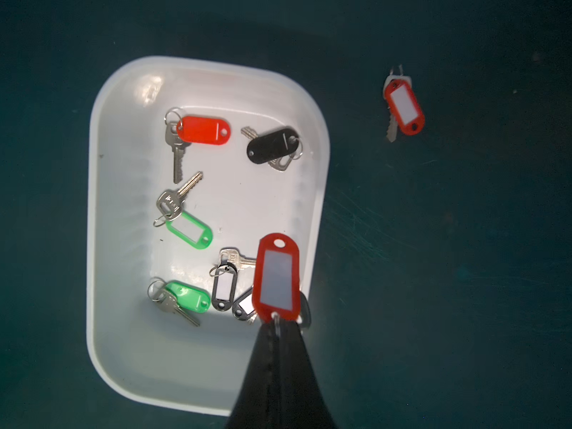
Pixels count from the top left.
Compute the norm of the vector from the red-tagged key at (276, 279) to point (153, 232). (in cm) The distance is about 17.5 centimeters.
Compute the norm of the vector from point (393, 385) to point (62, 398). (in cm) The distance is about 36.3 centimeters.
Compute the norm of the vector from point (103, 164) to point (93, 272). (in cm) The distance is about 7.5 centimeters.
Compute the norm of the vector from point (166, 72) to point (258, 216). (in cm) The distance is about 13.0 centimeters.
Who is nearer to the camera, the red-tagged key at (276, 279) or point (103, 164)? Pretty sure it's the red-tagged key at (276, 279).
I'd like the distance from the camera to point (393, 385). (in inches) Its depth is about 10.6 inches.
